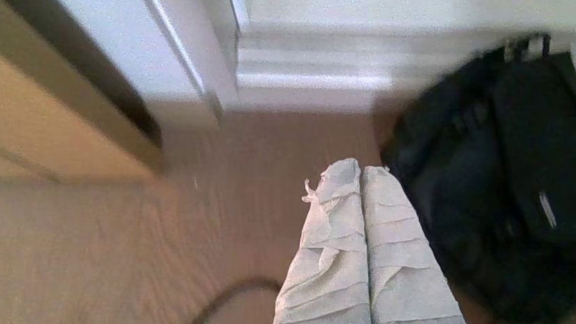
### From where this photo was taken, how far away is the black fabric bag at (513,176)?
23.3 inches

### Could you estimate how far the spot at (515,135) is from the camera?
22.9 inches

### i need the depth for the spot at (262,32)
26.5 inches

### depth check: the spot at (575,19) vs the spot at (456,168), which is farther
the spot at (575,19)

### Can you estimate how far the spot at (474,140) is from the black fabric bag at (513,176)?
3.1 inches

### camera to the spot at (464,39) distance pls
26.0 inches

### Would you say the spot at (316,45) sits under 10 inches away from the camera? (Y/N)
N

### the depth at the spot at (474,140)?
22.7 inches

